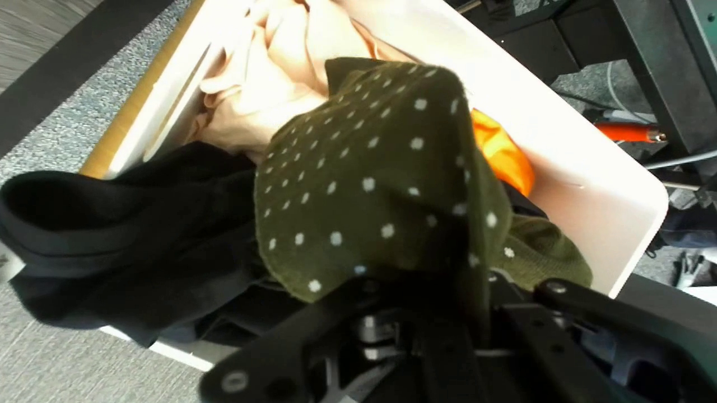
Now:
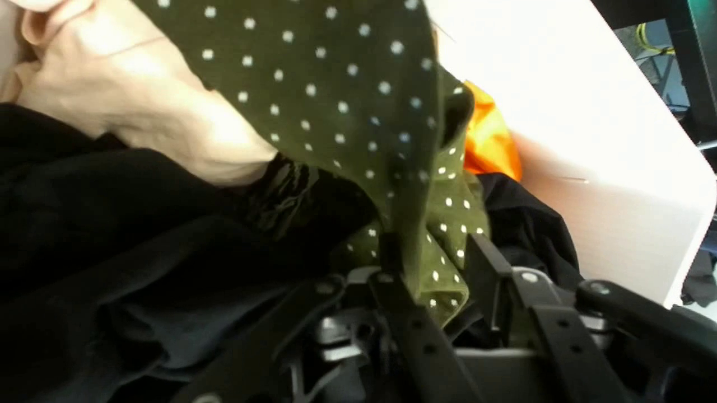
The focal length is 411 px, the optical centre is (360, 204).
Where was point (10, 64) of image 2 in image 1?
[194, 115]
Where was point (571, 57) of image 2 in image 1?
[536, 102]
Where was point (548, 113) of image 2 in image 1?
[538, 136]
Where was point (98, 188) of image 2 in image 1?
[241, 187]
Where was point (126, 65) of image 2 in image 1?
[253, 119]
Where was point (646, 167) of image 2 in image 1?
[617, 177]
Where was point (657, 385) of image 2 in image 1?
on the gripper
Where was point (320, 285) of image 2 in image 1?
on the gripper
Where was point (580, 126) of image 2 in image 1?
[562, 146]
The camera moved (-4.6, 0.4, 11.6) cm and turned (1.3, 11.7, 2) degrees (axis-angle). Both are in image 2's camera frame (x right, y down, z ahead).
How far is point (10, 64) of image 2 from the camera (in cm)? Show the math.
Match in image 1: (194, 115)
Lens distortion: small
With the camera's turn undone = (194, 115) rotated by (-1.3, -11.7, -2) degrees = (84, 123)
Parallax in x = 84 − 10 = 74 px
Pixels from centre = 84 − 360 = -276 px
Depth = (focal length × move right − pixels from centre × move ahead) / parallax = (411 × (-4.6) − (-276) × 11.6) / 74 = (-1890.6 − (-3201.6)) / 74 = 1311 / 74 = 17.7 cm
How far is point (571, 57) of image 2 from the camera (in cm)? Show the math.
Match in image 1: (536, 102)
Lens distortion: small
With the camera's turn undone = (536, 102) rotated by (-1.3, -11.7, -2) degrees = (440, 114)
Parallax in x = 440 − 571 = -131 px
Pixels from centre = 440 − 360 = 80 px
Depth = (focal length × move right − pixels from centre × move ahead) / parallax = (411 × (-4.6) − 80 × 11.6) / (-131) = (-1890.6 − 928) / (-131) = -2818.6 / (-131) = 21.5 cm
